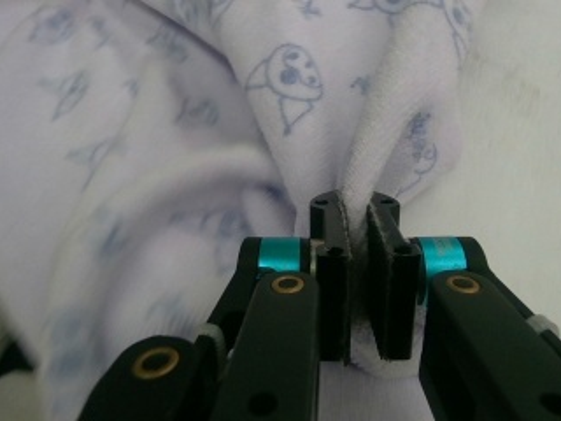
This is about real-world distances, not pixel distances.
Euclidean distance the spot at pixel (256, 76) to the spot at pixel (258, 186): 4 cm
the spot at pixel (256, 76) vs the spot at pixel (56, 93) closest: the spot at pixel (256, 76)
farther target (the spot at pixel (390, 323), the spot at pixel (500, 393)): the spot at pixel (390, 323)
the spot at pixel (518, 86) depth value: 17 cm
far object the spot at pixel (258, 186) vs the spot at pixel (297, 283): the spot at pixel (258, 186)
